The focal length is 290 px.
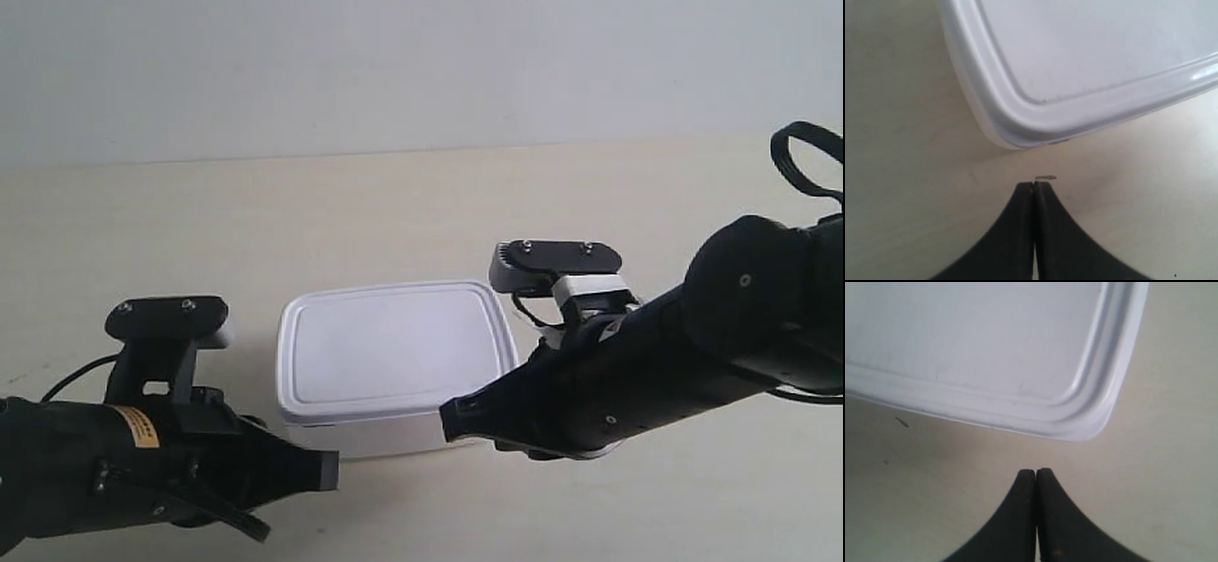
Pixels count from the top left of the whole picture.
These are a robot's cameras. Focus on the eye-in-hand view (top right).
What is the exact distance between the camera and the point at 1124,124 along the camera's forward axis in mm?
202

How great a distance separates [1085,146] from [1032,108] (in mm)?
80

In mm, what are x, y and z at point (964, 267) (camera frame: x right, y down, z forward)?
(-14, 30, 62)

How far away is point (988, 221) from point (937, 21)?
127 mm

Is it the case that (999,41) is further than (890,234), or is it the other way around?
(890,234)

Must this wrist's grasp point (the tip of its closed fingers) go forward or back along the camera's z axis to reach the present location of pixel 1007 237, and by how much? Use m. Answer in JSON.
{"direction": "back", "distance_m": 0.043}

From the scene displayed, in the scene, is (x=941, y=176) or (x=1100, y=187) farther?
(x=1100, y=187)

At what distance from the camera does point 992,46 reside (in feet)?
0.409

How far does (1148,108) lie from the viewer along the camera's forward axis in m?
0.140

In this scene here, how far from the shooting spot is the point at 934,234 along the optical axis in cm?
15.2

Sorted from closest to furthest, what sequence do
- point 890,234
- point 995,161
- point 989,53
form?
1. point 989,53
2. point 890,234
3. point 995,161

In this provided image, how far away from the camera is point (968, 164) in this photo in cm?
16.6

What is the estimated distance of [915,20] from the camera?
0.181 m

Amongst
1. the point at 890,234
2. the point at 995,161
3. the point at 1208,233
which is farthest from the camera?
the point at 1208,233

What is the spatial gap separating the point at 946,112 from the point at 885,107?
0.033m

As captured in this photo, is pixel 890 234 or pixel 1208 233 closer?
pixel 890 234

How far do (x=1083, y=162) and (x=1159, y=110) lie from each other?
76mm

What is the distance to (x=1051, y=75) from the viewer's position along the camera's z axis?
0.420 ft

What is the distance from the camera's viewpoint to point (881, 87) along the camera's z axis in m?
0.165

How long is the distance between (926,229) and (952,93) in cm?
7.8

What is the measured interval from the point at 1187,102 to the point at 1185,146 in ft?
0.118

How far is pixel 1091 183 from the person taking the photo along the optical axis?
18.4 centimetres

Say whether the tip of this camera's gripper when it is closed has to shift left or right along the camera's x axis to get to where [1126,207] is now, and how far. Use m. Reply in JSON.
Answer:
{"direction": "right", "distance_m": 0.060}

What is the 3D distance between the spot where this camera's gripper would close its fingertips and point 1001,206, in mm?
51

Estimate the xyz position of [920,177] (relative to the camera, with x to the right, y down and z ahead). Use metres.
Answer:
(-0.060, 0.028, 0.158)

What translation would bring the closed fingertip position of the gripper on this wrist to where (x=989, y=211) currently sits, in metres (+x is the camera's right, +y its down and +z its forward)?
(-0.025, 0.016, 0.043)

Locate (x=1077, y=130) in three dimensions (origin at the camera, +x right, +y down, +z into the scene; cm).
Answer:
(2.1, 0.1, 12.7)
